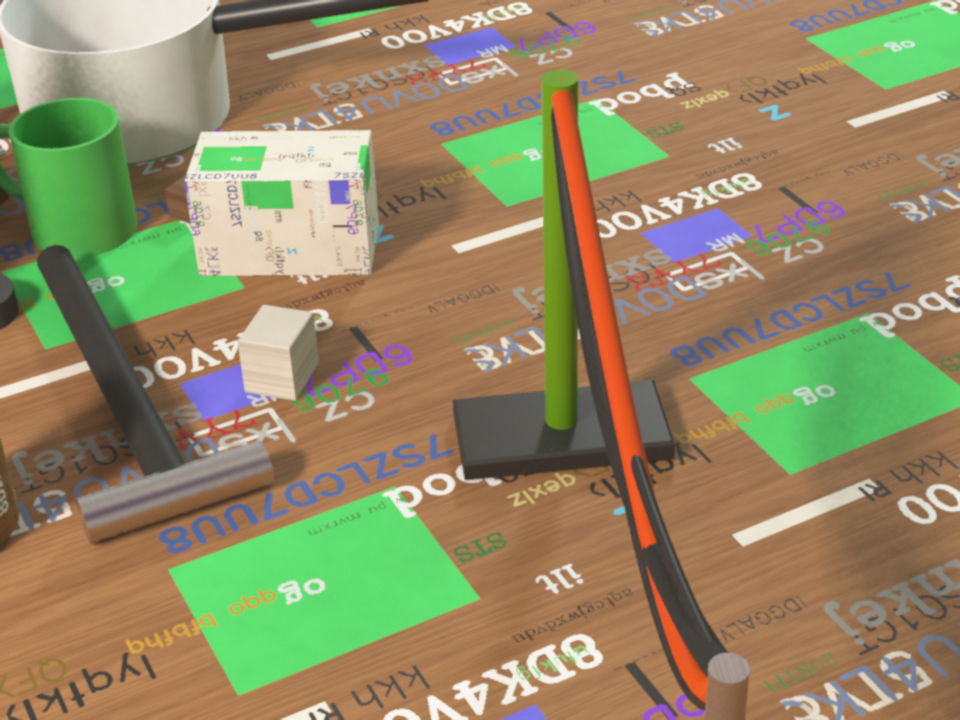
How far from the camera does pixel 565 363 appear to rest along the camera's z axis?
990mm

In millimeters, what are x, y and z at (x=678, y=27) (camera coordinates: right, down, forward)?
(171, -286, 1475)

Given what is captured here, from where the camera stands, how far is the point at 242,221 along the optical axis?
3.812 ft

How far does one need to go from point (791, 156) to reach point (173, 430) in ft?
1.725

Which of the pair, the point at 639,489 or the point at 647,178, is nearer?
the point at 639,489

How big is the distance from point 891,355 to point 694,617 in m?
0.488

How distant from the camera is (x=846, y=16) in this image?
148.2 centimetres

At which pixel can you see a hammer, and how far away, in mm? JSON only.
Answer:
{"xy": [141, 425], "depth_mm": 1019}

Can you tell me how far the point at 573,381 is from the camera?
1.002 metres

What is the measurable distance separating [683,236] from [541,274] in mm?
110

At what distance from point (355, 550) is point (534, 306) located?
10.12 inches

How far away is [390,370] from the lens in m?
1.097

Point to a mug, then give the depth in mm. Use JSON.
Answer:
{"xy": [74, 179], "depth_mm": 1178}

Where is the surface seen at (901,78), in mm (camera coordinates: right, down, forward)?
(342, -228, 1388)

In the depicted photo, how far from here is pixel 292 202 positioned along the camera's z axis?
115.1 cm

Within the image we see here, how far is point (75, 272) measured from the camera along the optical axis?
1.157 metres

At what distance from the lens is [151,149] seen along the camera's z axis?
4.325ft

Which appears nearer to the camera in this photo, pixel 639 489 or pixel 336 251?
pixel 639 489

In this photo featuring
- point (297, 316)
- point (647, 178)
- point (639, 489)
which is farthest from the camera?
point (647, 178)
